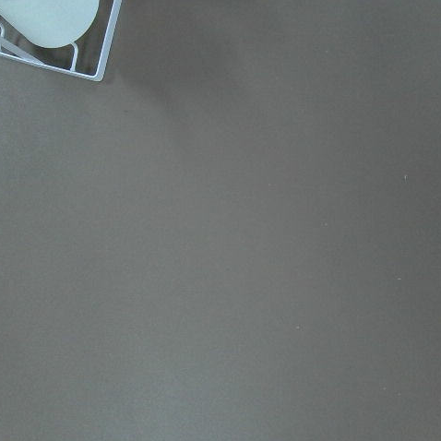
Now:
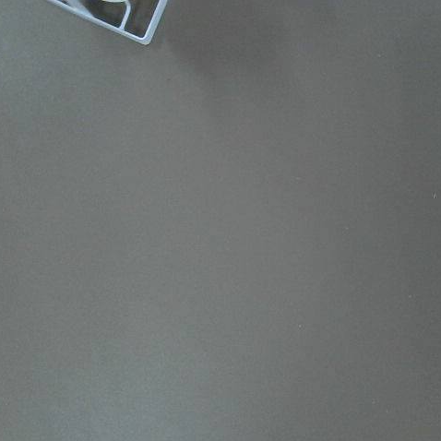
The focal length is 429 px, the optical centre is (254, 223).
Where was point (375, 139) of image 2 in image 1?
[338, 133]
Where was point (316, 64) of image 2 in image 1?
[267, 70]
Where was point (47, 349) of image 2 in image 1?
[56, 393]
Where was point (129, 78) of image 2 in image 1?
[89, 117]
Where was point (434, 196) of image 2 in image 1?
[404, 177]
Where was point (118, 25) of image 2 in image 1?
[69, 67]
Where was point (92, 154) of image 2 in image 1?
[66, 196]
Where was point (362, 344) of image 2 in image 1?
[361, 335]
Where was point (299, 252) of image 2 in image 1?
[284, 255]
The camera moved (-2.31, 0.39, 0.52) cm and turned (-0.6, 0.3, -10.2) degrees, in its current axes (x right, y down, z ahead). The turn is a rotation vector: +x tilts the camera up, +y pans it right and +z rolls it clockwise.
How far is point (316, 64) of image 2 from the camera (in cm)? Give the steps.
Match in image 1: (267, 70)
Lens distortion: small
With the camera's turn undone = (267, 70) rotated by (0.6, -0.3, 10.2) degrees = (292, 70)
Shift in x = 292 - 316 = -24 px
Pixels from centre = 292 - 254 = 38 px
Depth = (focal length * move right - pixels from centre * move ahead) / shift = (429 * (-2.31) - 38 * 0.52) / (-24) = (-990.99 - 19.76) / (-24) = -1010.75 / (-24) = 42.1 cm
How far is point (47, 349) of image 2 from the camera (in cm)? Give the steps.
Match in image 1: (56, 393)
Lens distortion: small
With the camera's turn undone = (56, 393) rotated by (0.6, -0.3, 10.2) degrees = (27, 350)
Shift in x = 27 - 47 = -20 px
Pixels from centre = 27 - 254 = -227 px
Depth = (focal length * move right - pixels from centre * move ahead) / shift = (429 * (-2.31) - (-227) * 0.52) / (-20) = (-990.99 - (-118.04)) / (-20) = -872.95 / (-20) = 43.6 cm
